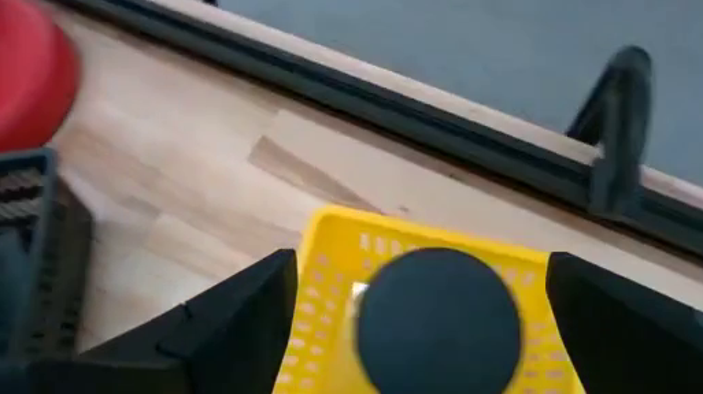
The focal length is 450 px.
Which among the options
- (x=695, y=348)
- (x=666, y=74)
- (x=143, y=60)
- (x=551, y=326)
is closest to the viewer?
(x=695, y=348)

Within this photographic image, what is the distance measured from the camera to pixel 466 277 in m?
0.12

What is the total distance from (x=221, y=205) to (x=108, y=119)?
0.10m

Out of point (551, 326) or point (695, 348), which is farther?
point (551, 326)

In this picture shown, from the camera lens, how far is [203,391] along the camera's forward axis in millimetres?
65

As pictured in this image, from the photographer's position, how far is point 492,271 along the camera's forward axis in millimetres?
121

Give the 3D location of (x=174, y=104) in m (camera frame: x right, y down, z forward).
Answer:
(-0.112, -0.059, 0.292)

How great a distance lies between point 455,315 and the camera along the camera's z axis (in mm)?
119

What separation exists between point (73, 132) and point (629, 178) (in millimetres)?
321

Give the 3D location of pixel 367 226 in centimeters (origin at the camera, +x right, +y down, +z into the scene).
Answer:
(0.7, 1.2, 18.2)

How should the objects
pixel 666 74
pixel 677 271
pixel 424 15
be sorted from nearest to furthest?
1. pixel 677 271
2. pixel 424 15
3. pixel 666 74

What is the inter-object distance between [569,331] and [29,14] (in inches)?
14.24

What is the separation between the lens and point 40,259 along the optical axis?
0.20 meters

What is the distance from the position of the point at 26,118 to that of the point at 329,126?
179mm

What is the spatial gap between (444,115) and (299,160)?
88 millimetres

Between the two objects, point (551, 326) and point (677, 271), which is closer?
point (551, 326)

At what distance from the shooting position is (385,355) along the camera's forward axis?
119 mm

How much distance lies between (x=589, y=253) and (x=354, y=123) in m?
0.15

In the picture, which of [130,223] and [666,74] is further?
[666,74]

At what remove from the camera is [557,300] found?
0.325ft

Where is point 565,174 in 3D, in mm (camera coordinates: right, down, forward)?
(111, -12, 223)

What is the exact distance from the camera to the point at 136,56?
1.025 feet

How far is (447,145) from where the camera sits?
24.6 centimetres
